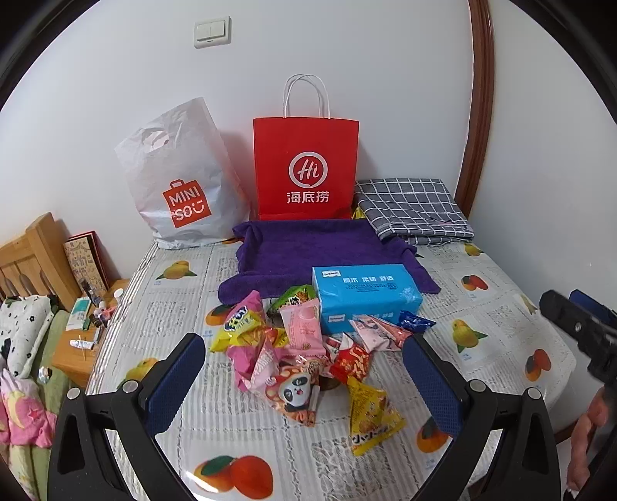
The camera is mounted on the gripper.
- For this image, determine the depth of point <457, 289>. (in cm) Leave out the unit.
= 40.8
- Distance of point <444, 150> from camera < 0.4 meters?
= no
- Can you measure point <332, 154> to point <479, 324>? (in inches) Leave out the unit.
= 17.7
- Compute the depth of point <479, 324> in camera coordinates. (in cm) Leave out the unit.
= 33.3
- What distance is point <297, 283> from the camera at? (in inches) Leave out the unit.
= 15.0
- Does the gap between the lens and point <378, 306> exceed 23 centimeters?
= yes
